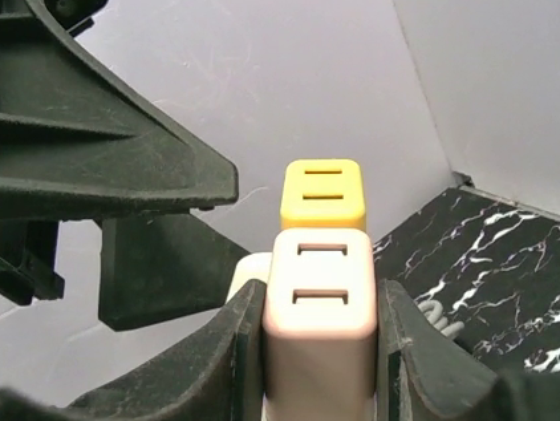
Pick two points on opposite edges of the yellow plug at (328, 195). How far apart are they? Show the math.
Physical span ≈ 2.2 cm
Edge pixels: (283, 195), (362, 195)
Span in the image = 362 − 283 = 79 px
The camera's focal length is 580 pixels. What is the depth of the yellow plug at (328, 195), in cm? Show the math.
Distance from the camera = focal length × physical span ÷ span in the image = 580 × 2.2 ÷ 79 = 16.2 cm
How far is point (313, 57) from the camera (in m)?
0.578
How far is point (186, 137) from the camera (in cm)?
17.1
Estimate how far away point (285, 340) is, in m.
0.125
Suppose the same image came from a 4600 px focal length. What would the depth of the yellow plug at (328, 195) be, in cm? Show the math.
Distance from the camera = focal length × physical span ÷ span in the image = 4600 × 2.2 ÷ 79 = 128.1 cm
